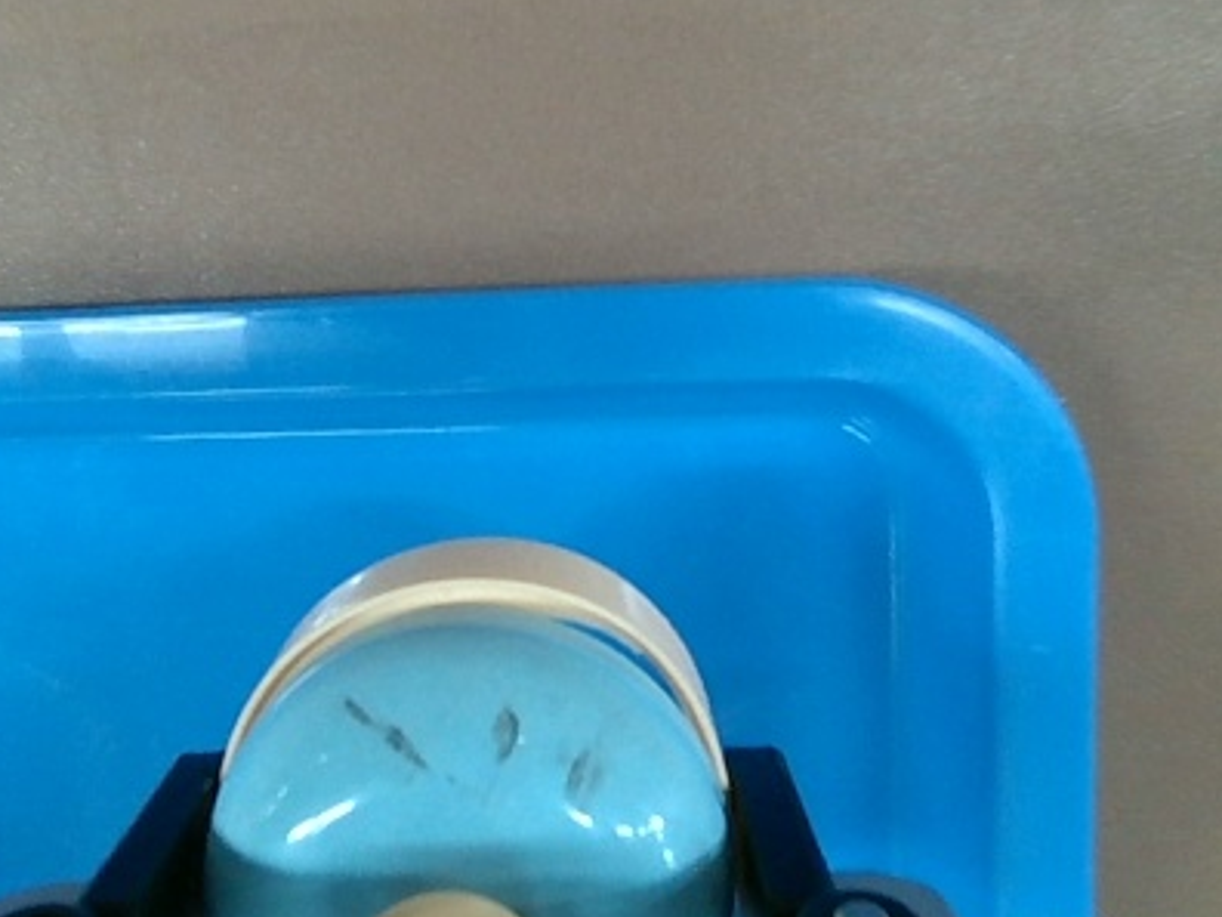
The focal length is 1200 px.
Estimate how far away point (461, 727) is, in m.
0.120
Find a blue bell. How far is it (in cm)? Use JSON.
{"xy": [470, 850], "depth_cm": 11.5}
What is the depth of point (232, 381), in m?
0.174
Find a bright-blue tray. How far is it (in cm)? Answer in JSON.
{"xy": [492, 452], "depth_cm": 20.2}
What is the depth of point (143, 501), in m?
0.212
